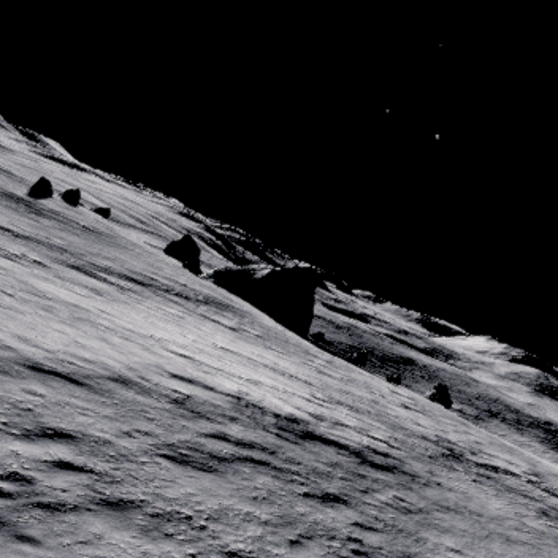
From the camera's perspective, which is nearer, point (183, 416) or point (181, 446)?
point (181, 446)

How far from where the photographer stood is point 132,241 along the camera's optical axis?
47.5 m

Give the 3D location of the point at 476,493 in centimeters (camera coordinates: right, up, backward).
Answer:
(671, -735, -1558)

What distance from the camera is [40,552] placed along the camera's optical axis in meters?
6.22

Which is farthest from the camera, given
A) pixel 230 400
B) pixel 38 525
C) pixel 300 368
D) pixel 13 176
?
pixel 13 176

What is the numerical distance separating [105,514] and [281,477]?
4501 millimetres

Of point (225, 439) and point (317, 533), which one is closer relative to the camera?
point (317, 533)

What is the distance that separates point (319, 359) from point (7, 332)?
18859mm

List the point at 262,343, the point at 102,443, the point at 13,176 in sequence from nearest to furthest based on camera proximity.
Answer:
the point at 102,443 → the point at 262,343 → the point at 13,176

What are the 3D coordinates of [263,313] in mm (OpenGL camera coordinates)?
(-1116, -3388, -46516)

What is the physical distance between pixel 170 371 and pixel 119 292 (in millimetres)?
10073

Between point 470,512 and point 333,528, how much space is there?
21.0 feet

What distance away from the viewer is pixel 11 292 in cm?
1750

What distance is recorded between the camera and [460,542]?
1102cm

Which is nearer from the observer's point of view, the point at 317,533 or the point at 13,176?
the point at 317,533

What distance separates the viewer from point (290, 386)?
2033 centimetres

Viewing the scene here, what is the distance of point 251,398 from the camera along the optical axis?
643 inches

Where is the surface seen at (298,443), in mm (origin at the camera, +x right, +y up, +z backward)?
(558, -4658, -13818)

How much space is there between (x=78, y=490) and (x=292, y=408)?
10.1m

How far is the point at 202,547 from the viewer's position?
7370 millimetres

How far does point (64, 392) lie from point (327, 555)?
6.49 metres

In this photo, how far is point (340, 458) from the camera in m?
13.8

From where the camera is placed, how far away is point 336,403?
20.6 metres
